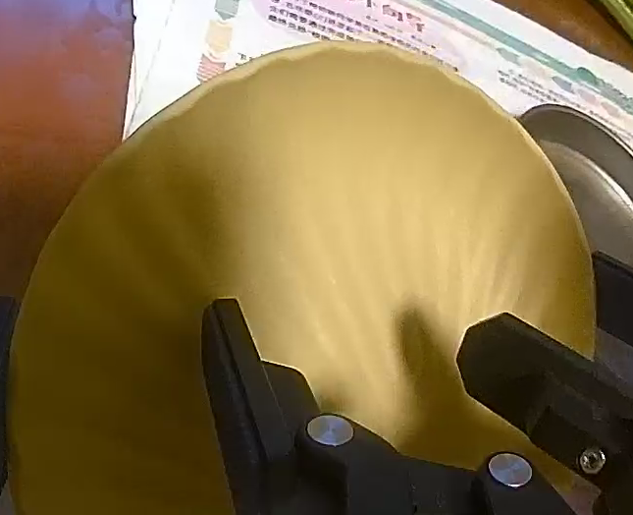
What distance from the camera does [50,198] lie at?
15.0 cm

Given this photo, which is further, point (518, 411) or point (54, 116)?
point (54, 116)

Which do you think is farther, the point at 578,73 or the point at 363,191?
the point at 578,73

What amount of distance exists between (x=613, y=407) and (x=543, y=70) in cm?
24.9

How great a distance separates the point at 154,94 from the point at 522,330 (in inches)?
5.15

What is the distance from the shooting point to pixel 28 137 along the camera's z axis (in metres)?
0.155

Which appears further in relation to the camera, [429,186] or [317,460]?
[429,186]

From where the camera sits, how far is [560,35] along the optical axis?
1.137 ft

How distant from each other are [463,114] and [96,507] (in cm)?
11.7

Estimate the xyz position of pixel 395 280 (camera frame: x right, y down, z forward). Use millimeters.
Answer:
(19, 6, 147)

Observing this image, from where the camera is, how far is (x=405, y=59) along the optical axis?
13.3 cm

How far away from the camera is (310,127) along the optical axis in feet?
0.414

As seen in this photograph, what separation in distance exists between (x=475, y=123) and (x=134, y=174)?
8.6cm

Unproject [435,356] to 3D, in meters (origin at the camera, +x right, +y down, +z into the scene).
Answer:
(0.031, 0.025, 0.152)

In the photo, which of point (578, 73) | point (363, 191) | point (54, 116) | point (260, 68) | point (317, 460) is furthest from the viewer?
point (578, 73)

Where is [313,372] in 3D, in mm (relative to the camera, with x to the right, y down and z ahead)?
(0, 26, 136)

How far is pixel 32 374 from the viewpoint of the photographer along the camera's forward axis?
92 millimetres

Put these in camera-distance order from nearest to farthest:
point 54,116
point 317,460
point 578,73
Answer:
point 317,460 → point 54,116 → point 578,73

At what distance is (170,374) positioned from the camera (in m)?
0.110

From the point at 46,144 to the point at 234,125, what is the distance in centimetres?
7.3

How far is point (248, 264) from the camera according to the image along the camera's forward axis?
0.405ft

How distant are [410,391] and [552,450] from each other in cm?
4.7

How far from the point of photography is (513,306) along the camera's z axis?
158 mm
